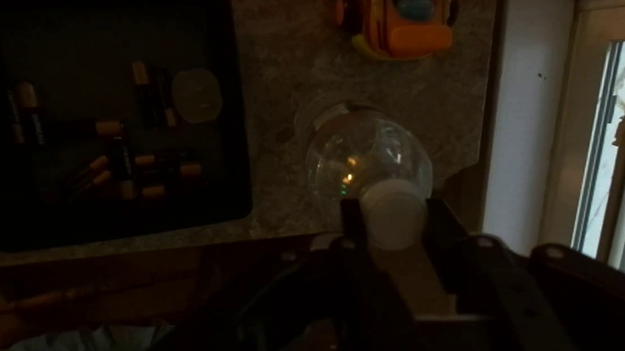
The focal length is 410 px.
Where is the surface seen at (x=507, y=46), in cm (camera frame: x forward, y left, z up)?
(43.1, -20.7, 13.7)

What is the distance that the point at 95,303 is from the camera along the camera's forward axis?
0.679 meters

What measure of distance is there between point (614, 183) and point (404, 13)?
0.257 m

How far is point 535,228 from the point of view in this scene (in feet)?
1.695

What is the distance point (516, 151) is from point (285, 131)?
0.289m

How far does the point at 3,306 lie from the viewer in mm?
660

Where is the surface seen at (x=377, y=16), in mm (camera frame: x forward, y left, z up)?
(296, -47, 116)

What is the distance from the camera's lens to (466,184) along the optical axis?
1.613 ft

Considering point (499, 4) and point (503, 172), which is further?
point (503, 172)

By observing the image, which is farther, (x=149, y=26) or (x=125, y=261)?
(x=125, y=261)

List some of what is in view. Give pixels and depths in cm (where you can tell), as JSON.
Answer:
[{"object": "black tray", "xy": [234, 108], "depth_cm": 29.7}, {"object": "empty bottle", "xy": [369, 149]}]

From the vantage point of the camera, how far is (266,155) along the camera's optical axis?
352 mm

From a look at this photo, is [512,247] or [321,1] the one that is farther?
[512,247]

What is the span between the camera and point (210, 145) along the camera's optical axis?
0.329 meters

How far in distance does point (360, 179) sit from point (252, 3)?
209mm

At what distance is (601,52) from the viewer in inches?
16.48

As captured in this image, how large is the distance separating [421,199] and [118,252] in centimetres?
28.5

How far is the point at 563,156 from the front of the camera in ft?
1.557
